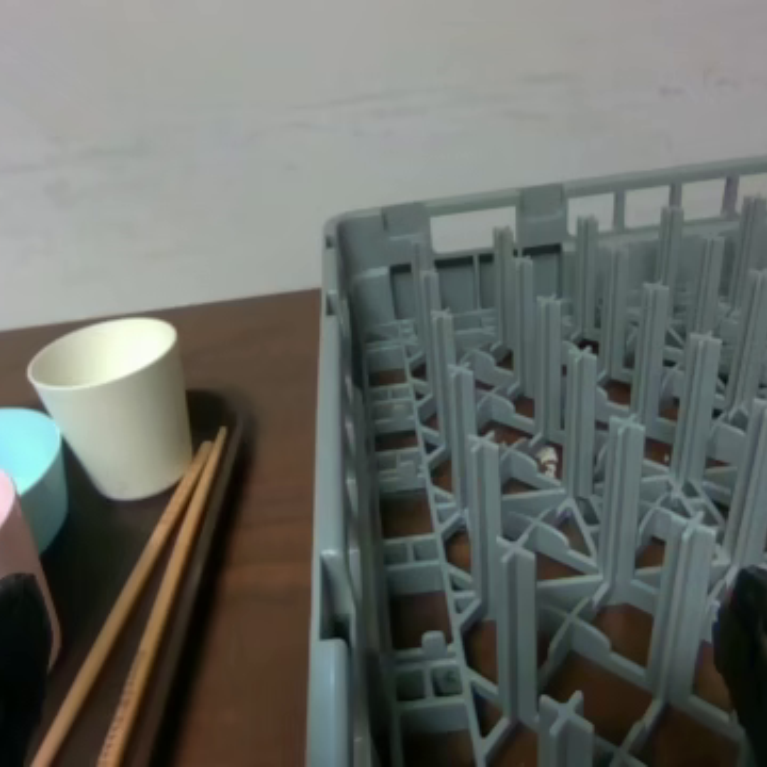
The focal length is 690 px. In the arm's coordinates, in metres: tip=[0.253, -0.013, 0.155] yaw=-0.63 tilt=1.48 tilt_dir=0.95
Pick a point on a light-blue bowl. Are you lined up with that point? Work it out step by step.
Light-blue bowl: pixel (7, 437)
Where the gripper would land, going straight down: below the image
Offset right in the image: about -0.226 m
Offset up in the image: about 0.255 m
Image right, in the arm's axes = (cos(yaw), sin(yaw)) = (cos(-0.63), sin(-0.63)) = (0.808, -0.589)
Image up, in the arm's axes = (-sin(yaw), cos(yaw)) = (0.589, 0.808)
Move = offset right * image right + offset up * image up = -0.226 * (0.808, -0.589) + 0.255 * (0.589, 0.808) = (-0.032, 0.339) m
Goal = tip + move = (0.253, -0.013) + (-0.032, 0.339) = (0.221, 0.326) m
Length of the move = sqrt((-0.032)^2 + 0.339^2) = 0.341 m
Lined up (within 0.02 m)? 0.341 >= 0.02, so no
